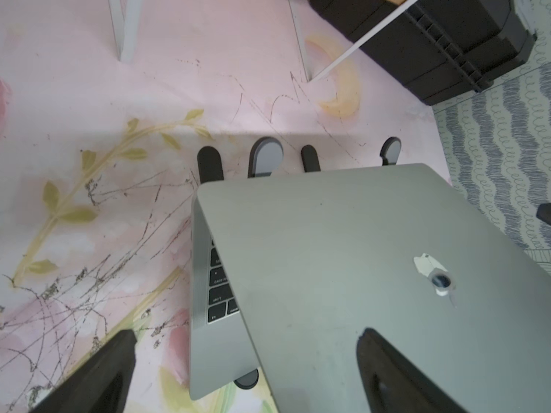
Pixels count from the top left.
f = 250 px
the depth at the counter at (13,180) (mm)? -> 189 mm
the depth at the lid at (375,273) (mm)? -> 174 mm
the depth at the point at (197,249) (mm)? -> 176 mm
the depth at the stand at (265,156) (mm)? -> 193 mm
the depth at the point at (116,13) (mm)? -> 259 mm
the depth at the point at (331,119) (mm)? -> 434 mm
